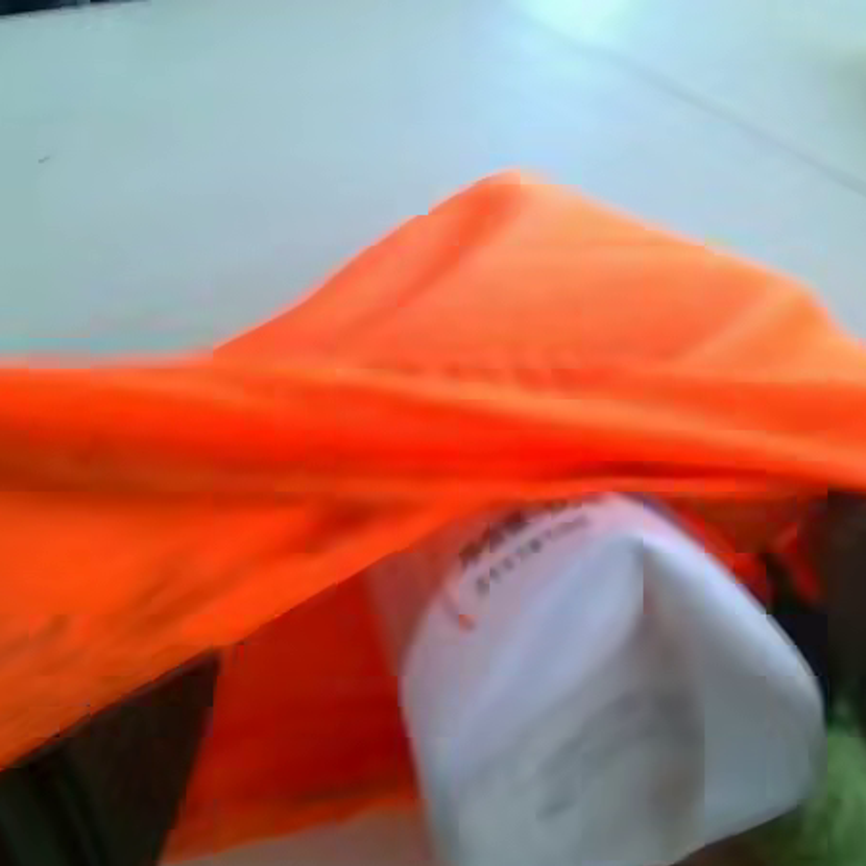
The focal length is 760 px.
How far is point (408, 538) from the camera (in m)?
0.080
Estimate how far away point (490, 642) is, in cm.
7.2
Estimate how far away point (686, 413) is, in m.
0.090
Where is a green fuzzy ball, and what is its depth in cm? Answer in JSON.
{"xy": [815, 845], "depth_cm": 8.4}
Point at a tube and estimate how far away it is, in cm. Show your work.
Position in the image: (603, 680)
Opposite edges: (411, 750), (780, 630)
Span in pixels = sqrt((780 - 411)^2 + (750 - 630)^2) = 388 px
Real span ≈ 3.8 cm
Distance = focal length * real span / span in pixels = 760 * 3.8 / 388 = 7.4 cm
